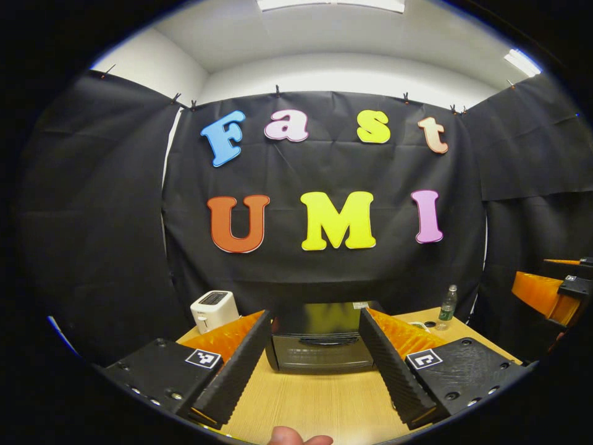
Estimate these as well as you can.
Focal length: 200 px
Under 70 centimetres from the camera, the shut oven at 322,343? Reply YES or NO.
YES
Please report the distance between the lens and point 202,307. (in cm) Answer in a sentence.
I'd say 53.8 centimetres.
For this image, determine the depth of point 172,266. (in cm) Answer in a sentence.
It's roughly 79.7 centimetres from the lens.
Point 204,171: less than 200 centimetres from camera? Reply YES or NO.
YES
